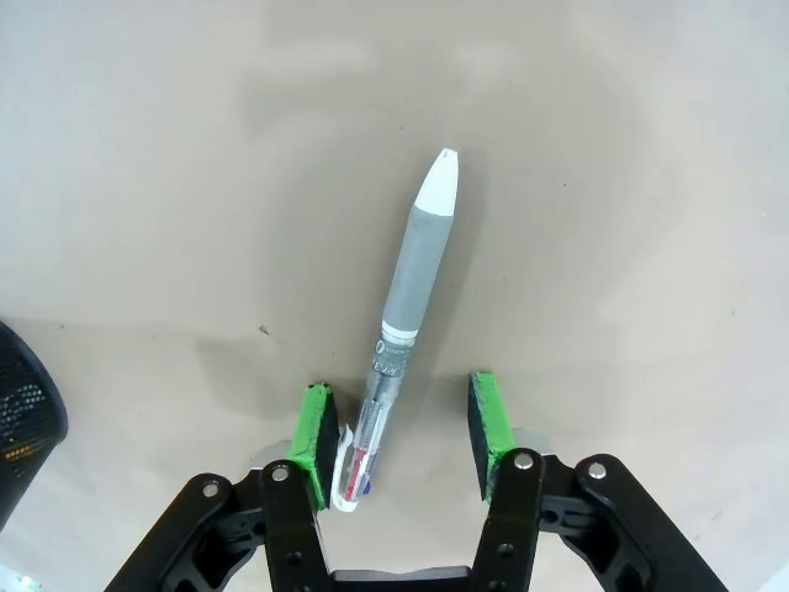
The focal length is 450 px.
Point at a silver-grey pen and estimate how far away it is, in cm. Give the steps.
Location: (413, 284)
Opposite edges: (381, 325), (416, 336)
Size in pixels = sqrt((416 - 381)^2 + (336 - 325)^2) = 37 px
Physical size ≈ 1.1 cm
Depth = focal length * physical size / size in pixels = 450 * 1.1 / 37 = 13.4 cm
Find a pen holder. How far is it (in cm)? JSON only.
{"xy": [19, 418], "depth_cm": 13.4}
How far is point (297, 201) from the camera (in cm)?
11.8
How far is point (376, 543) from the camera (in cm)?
19.2
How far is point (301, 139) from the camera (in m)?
0.11
